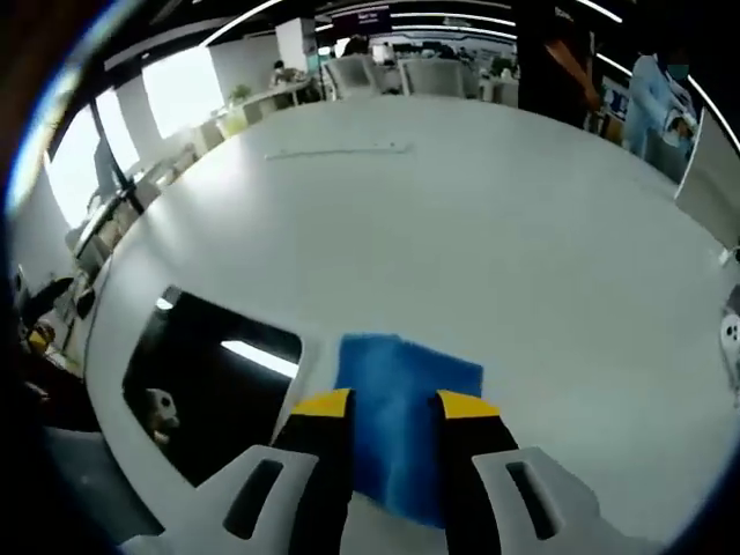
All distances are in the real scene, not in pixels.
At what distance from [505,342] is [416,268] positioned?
96 millimetres

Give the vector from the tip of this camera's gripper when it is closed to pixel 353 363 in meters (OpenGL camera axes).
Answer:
(-0.030, 0.004, -0.020)

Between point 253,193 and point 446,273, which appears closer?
point 446,273

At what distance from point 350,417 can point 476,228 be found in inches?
8.42

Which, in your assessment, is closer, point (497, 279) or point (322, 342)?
point (322, 342)

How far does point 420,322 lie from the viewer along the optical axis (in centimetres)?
17.7

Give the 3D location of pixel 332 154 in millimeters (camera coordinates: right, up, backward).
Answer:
(-89, 228, -383)

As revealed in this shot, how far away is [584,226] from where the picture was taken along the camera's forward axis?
22.8 cm

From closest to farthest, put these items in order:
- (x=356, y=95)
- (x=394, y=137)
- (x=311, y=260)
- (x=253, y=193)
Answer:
(x=311, y=260) → (x=253, y=193) → (x=394, y=137) → (x=356, y=95)

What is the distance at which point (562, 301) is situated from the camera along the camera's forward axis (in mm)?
173

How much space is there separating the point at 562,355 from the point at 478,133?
0.46 meters

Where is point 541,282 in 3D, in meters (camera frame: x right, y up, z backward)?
(0.143, 0.000, -0.186)

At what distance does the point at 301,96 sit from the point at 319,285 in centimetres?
436.9

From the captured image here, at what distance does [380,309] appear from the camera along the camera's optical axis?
0.613ft

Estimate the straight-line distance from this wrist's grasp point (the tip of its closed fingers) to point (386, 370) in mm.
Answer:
12

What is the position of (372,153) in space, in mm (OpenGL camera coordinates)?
(-16, 217, -366)

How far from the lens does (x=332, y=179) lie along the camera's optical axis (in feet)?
1.05

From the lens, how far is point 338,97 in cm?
165.8

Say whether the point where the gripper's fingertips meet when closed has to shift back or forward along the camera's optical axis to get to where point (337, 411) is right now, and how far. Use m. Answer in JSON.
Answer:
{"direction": "back", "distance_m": 0.042}

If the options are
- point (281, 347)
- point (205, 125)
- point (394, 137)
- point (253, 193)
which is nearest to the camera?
point (281, 347)

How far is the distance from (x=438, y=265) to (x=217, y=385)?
0.696 ft

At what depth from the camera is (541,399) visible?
12.9 centimetres

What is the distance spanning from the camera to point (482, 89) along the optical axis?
1879 millimetres

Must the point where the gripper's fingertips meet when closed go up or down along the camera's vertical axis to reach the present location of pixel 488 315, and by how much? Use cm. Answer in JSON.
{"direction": "up", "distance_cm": 3.1}

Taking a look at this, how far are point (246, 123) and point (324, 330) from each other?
4.18m

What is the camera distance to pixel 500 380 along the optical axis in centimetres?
14.3
